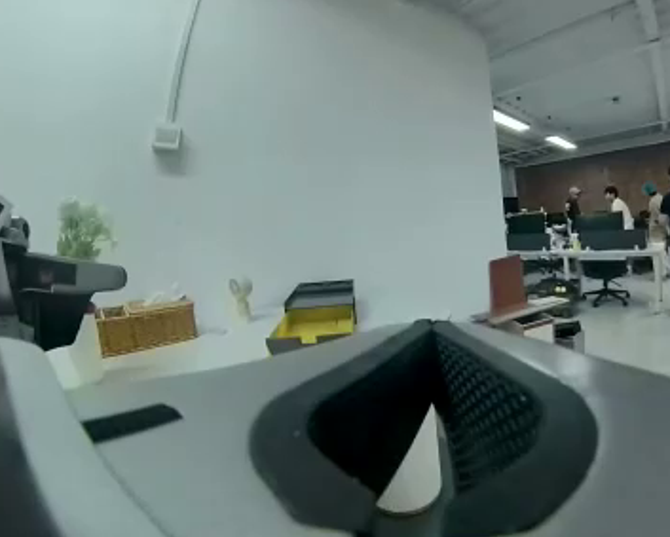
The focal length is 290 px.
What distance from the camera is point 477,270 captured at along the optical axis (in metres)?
1.546

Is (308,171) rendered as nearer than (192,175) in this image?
No

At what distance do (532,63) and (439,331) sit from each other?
131.72 inches

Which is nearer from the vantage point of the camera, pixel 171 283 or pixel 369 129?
pixel 171 283

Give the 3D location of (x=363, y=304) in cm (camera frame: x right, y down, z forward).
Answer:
(10.6, 14.0, 114.3)

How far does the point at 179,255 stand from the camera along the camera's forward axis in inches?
31.74

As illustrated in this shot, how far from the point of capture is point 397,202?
3.862ft

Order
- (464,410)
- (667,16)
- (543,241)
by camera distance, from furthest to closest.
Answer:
(543,241)
(667,16)
(464,410)

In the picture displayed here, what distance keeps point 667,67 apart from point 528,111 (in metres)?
1.935

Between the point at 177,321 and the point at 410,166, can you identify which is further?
the point at 410,166

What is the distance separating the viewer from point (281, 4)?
0.782 m

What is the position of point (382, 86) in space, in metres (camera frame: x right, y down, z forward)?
(0.164, -0.766, 1.052)

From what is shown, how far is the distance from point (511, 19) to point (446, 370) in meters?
2.788

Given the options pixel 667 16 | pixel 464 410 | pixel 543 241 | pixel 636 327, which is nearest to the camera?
pixel 464 410

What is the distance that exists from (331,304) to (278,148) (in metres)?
0.508

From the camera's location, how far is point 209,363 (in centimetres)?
67.3

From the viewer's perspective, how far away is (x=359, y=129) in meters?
1.030

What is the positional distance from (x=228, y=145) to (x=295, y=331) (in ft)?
1.831

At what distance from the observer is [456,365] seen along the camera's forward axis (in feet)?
0.305

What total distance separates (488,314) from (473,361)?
1.799 m

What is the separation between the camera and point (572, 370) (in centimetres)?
6.1

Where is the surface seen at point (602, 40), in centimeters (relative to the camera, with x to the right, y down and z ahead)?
(235.8, -201.9, 129.0)

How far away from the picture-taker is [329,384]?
0.079 metres
